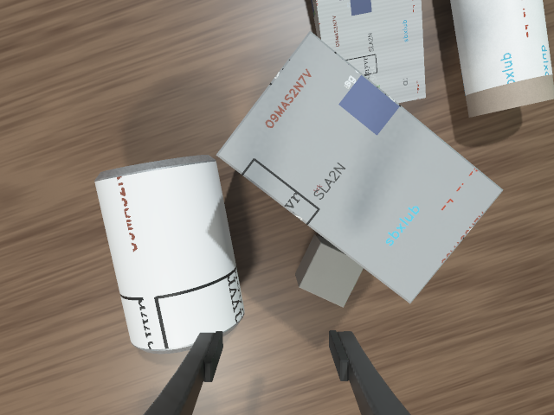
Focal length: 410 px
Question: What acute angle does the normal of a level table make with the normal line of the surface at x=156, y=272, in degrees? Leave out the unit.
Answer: 5

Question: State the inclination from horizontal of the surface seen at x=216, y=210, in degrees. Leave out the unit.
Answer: 67

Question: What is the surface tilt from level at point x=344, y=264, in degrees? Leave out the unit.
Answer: 0

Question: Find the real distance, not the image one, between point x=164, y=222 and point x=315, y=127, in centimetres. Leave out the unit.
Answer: 11.1

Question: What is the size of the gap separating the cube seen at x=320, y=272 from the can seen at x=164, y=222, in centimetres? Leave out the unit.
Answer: 3.8

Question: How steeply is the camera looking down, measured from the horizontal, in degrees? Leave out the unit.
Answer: 83

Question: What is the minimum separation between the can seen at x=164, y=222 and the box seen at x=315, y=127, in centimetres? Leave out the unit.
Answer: 1.2

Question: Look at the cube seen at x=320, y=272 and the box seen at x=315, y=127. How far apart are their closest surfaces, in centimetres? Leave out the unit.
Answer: 0.6

